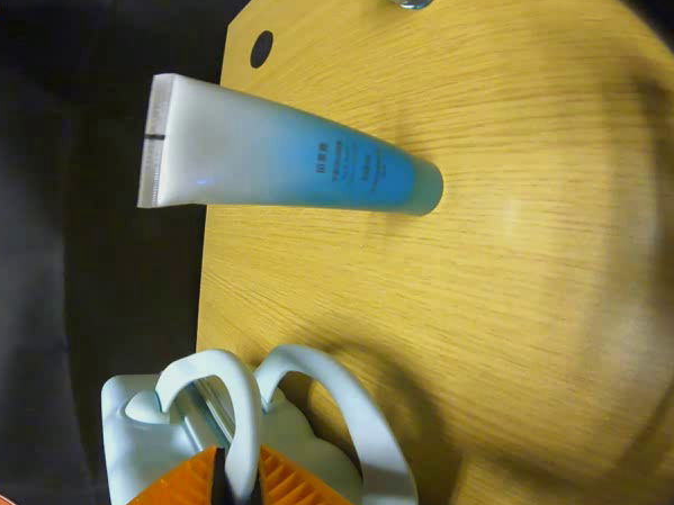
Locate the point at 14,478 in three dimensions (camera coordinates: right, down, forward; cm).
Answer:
(-47.2, 39.6, 26.4)

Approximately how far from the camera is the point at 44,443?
0.307 m

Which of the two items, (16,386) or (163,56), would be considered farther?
(163,56)

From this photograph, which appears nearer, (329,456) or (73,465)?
(329,456)

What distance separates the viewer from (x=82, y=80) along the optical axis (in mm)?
326

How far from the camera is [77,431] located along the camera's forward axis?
33.9 cm

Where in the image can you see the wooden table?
[535,279]

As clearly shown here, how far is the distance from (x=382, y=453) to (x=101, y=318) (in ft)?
1.302

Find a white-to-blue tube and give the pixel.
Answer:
(287, 161)

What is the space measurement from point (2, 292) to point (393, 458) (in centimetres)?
45.7

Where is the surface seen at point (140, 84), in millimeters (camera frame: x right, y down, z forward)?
(-237, -266, 374)

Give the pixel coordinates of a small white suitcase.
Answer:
[152,436]

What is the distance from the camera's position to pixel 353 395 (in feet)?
0.469

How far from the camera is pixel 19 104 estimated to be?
0.914 feet

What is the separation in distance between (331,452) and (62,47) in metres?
0.586

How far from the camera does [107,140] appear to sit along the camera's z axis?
35.9 centimetres

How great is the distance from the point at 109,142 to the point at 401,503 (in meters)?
0.482

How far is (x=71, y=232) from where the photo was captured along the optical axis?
339 millimetres

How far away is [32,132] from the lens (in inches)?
11.66
